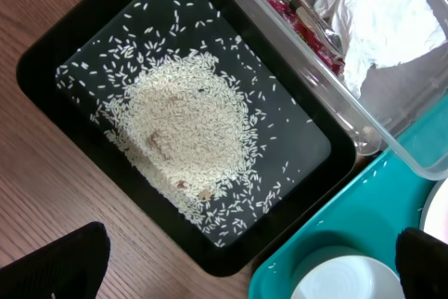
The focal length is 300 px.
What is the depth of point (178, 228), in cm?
30.9
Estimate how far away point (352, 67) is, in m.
0.280
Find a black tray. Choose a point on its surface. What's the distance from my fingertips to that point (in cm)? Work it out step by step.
Where the fingertips would meet: pixel (251, 239), depth ≈ 9.5 cm
Black tray: pixel (70, 35), depth ≈ 27.5 cm
Ahead = object depth - fingertip depth = 27.5 - 9.5 = 18.0 cm
Right of the fingertips ≈ -16.8 cm
Down from the fingertips ≈ -12.3 cm
Distance = √(ahead² + right² + down²) = √(18.0² + (-16.8)² + (-12.3)²) = 27.5 cm
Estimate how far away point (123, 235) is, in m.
0.317
